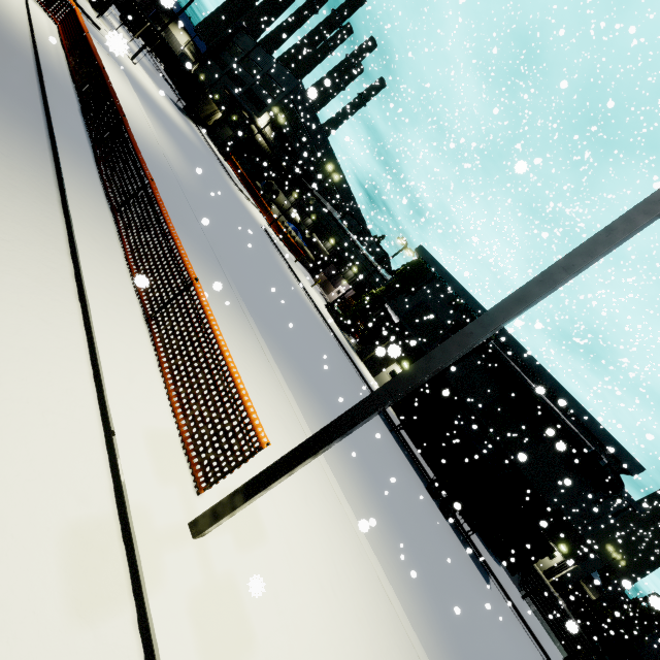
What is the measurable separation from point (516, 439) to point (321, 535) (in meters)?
23.0

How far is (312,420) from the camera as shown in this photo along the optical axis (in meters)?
9.93

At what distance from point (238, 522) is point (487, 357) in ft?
82.9

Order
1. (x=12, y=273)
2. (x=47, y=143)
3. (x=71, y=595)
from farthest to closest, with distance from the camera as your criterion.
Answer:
(x=47, y=143)
(x=12, y=273)
(x=71, y=595)

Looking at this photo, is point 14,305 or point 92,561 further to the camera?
point 14,305

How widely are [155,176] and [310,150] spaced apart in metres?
49.7

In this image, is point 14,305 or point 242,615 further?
point 14,305

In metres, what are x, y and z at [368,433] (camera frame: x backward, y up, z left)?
(-15.09, -4.74, -1.77)

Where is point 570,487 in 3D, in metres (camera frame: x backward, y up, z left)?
(-21.33, -10.16, -15.56)

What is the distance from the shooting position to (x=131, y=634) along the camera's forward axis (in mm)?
2672

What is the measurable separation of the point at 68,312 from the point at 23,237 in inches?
50.6

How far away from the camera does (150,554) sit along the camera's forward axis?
9.99 feet

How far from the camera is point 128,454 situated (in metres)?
3.53

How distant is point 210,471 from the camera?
4.04m

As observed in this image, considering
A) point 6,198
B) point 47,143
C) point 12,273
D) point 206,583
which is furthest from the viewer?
point 47,143

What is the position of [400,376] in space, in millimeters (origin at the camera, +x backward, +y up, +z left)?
(-3248, -462, -695)

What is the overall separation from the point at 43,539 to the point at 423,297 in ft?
96.7

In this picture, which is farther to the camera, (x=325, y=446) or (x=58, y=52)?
(x=58, y=52)

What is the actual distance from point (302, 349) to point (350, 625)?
1052cm

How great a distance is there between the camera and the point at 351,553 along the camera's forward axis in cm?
621

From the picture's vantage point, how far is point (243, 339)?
28.0ft

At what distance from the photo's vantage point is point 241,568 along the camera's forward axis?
3832mm

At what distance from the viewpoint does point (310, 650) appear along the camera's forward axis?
3928 mm
